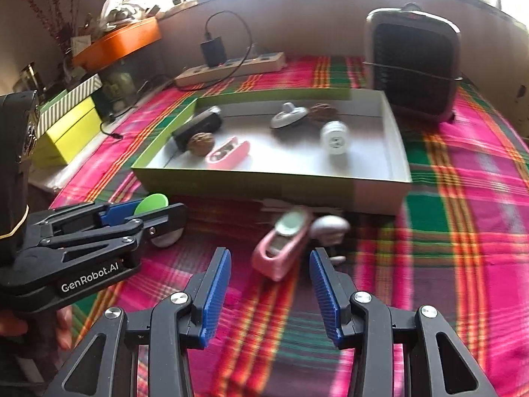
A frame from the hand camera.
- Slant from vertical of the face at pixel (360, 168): 89°
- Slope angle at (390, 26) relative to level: 78°
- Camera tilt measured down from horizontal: 47°
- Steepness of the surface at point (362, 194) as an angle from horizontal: 89°
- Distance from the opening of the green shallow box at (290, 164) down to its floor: 35 millimeters
